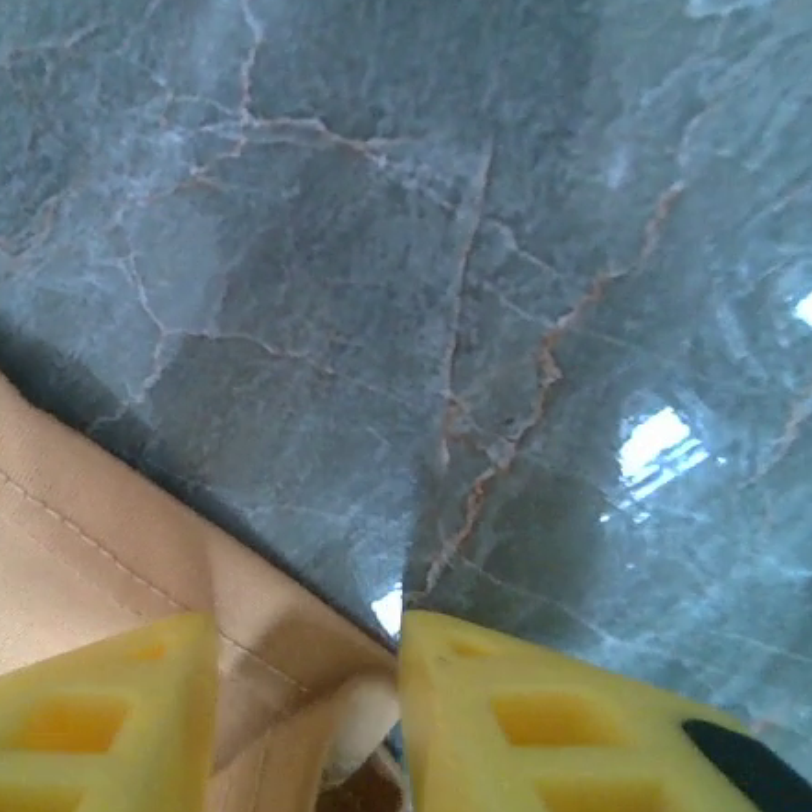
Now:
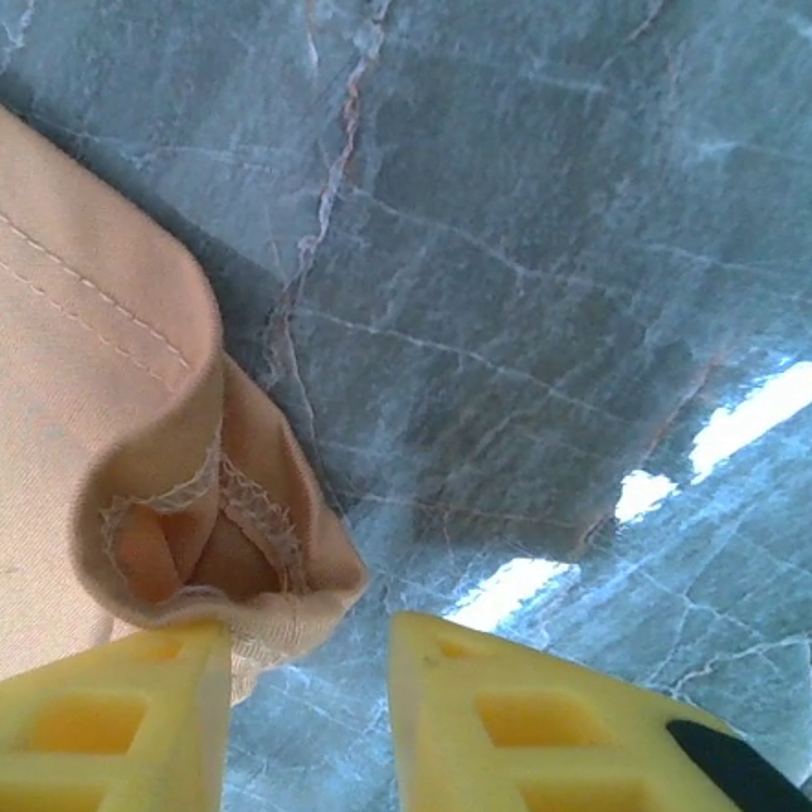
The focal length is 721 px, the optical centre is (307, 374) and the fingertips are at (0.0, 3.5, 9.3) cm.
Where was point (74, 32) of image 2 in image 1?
[200, 400]
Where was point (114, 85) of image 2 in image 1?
[236, 449]
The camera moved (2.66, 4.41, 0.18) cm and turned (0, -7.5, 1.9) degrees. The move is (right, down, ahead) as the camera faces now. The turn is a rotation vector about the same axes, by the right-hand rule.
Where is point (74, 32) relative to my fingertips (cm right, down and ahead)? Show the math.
Same point in image 1: (200, 400)
Lens distortion: small
Corrected for the turn = (200, 400) rotated by (0, 7.5, -1.9) degrees = (296, 402)
Shift in y = 402 − 32 = 370 px
Pixels from centre = 402 − 374 = 28 px
Depth = (focal length × move down − pixels from centre × move ahead) / shift = (721 × 4.41 − 28 × 0.18) / 370 = (3179.61 − 5.04) / 370 = 3174.57 / 370 = 8.6 cm
Right of the camera = (x − centre x) × depth / focal length = (74 − 307) × 8.6 / 721 = -2.8 cm
Down from the camera = (y − centre y) × depth / focal length = (32 − 374) × 8.6 / 721 = -4.1 cm
Offset = (right, down, depth) − fingertips = (-2.8, -4.1, 8.6) − (0.0, 3.5, 9.3) = (-2.8, -7.6, -0.7) cm
Would closing now pinch that exact spot? no
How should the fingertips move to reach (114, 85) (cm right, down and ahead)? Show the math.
Same point in image 1: (236, 449)
Lens distortion: small
Corrected for the turn = (236, 449) rotated by (0, 7.5, -1.9) degrees = (333, 449)
Shift in y = 449 − 85 = 364 px
Pixels from centre = 449 − 374 = 75 px
Depth = (focal length × move down − pixels from centre × move ahead) / shift = (721 × 4.41 − 75 × 0.18) / 364 = (3179.61 − 13.5) / 364 = 3166.11 / 364 = 8.7 cm
Right of the camera = (x − centre x) × depth / focal length = (114 − 307) × 8.7 / 721 = -2.3 cm
Down from the camera = (y − centre y) × depth / focal length = (85 − 374) × 8.7 / 721 = -3.5 cm
Offset = (right, down, depth) − fingertips = (-2.3, -3.5, 8.7) − (0.0, 3.5, 9.3) = (-2.3, -7.0, -0.6) cm
Would closing now pinch that exact spot? no
